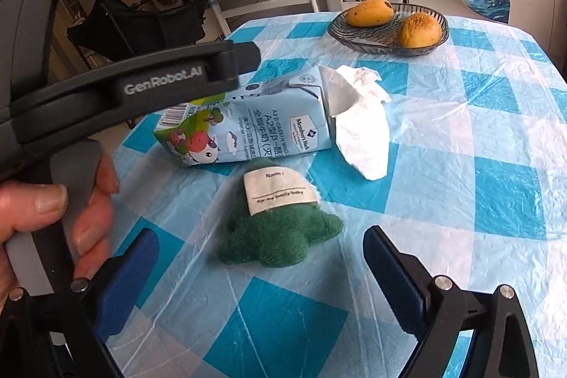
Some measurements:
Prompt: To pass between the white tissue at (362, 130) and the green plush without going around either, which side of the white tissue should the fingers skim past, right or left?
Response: left

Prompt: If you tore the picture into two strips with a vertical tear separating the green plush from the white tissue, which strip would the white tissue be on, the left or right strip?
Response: right

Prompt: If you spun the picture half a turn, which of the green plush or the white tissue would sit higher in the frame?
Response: the green plush

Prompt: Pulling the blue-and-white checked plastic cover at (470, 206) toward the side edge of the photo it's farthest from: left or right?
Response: left

